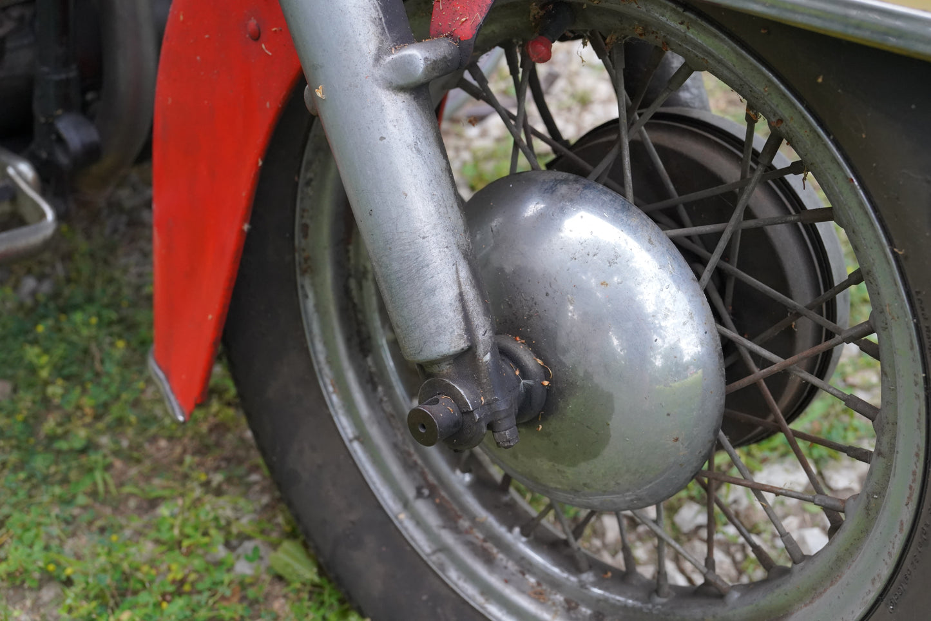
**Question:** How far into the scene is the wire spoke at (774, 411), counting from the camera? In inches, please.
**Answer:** 30.6 inches

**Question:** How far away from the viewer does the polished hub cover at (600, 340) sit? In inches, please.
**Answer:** 28.1 inches

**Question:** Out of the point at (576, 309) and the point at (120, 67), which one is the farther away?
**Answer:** The point at (120, 67)

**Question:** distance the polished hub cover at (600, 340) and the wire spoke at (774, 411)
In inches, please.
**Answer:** 5.3 inches

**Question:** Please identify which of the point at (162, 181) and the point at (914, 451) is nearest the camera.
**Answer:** The point at (914, 451)

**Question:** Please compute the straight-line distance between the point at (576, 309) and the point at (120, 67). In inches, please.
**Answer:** 19.0 inches

